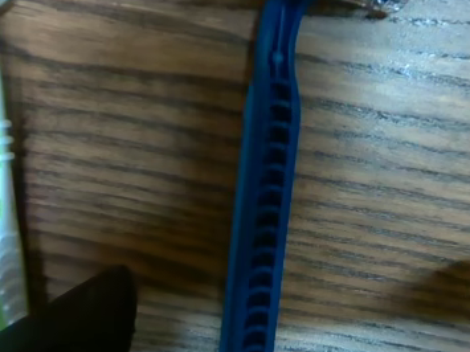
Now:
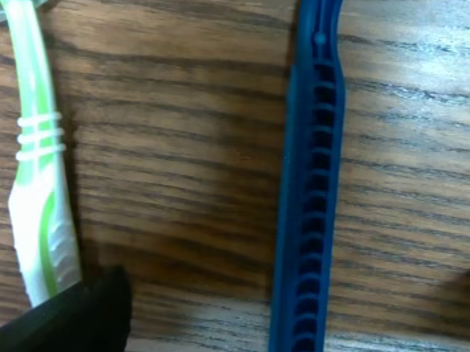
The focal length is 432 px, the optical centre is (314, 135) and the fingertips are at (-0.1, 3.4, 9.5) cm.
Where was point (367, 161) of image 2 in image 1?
[320, 177]
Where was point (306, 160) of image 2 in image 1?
[261, 176]
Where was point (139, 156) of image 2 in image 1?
[93, 167]
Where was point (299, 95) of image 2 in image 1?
[256, 113]
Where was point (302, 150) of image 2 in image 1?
[257, 166]
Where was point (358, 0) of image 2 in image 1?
[315, 21]
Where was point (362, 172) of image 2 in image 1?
[315, 188]
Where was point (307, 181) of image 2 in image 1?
[261, 197]
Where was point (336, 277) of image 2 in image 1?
[288, 289]
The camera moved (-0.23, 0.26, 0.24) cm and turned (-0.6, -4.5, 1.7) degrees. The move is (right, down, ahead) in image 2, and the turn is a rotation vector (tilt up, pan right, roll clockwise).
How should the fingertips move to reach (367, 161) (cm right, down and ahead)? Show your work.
In image 1: (320, 177)
Lens distortion: small
Corrected for the turn = (320, 177) rotated by (0.6, 4.5, -1.7) degrees = (355, 172)
Shift in x = 355 - 367 = -12 px
Pixels from centre = 355 - 314 = 41 px
Depth = (focal length * move right - pixels from centre * move ahead) / shift = (432 * (-0.23) - 41 * 0.24) / (-12) = (-99.36 - 9.84) / (-12) = -109.2 / (-12) = 9.1 cm
Right of the camera = (x - centre x) * depth / focal length = (367 - 314) * 9.1 / 432 = 1.1 cm
Down from the camera = (y - centre y) * depth / focal length = (161 - 135) * 9.1 / 432 = 0.5 cm
Offset = (right, down, depth) - fingertips = (1.1, 0.5, 9.1) - (-0.1, 3.4, 9.5) = (1.2, -2.9, -0.4) cm
Between the fingers? no
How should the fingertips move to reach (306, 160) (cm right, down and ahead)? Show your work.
In image 1: (261, 176)
Lens distortion: small
Corrected for the turn = (261, 176) rotated by (0.6, 4.5, -1.7) degrees = (296, 172)
Shift in y = 172 - 160 = 12 px
Pixels from centre = 172 - 135 = 37 px
Depth = (focal length * move down - pixels from centre * move ahead) / shift = (432 * 0.26 - 37 * 0.24) / 12 = (112.32 - 8.88) / 12 = 103.44 / 12 = 8.6 cm
Right of the camera = (x - centre x) * depth / focal length = (306 - 314) * 8.6 / 432 = -0.2 cm
Down from the camera = (y - centre y) * depth / focal length = (160 - 135) * 8.6 / 432 = 0.5 cm
Offset = (right, down, depth) - fingertips = (-0.2, 0.5, 8.6) - (-0.1, 3.4, 9.5) = (-0.1, -2.9, -0.9) cm
Between the fingers? no
